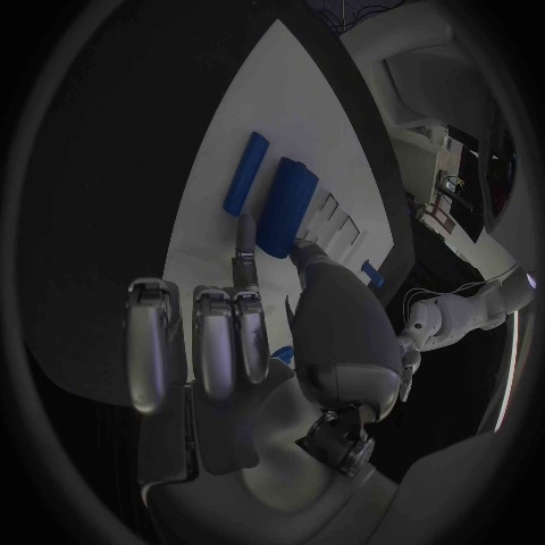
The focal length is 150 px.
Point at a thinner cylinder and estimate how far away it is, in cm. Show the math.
Pixel: (244, 173)
Opposite edges: (229, 212), (261, 135)
Apparent size = √((261 − 229)² + (212 − 135)²) = 83 px
True size ≈ 5.0 cm
Depth = focal length × true size ÷ apparent size = 150 × 5.0 ÷ 83 = 9.0 cm
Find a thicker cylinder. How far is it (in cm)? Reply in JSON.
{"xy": [285, 207], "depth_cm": 10.8}
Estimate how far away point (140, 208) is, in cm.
8.9
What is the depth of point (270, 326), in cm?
22.3
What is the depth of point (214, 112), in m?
0.079
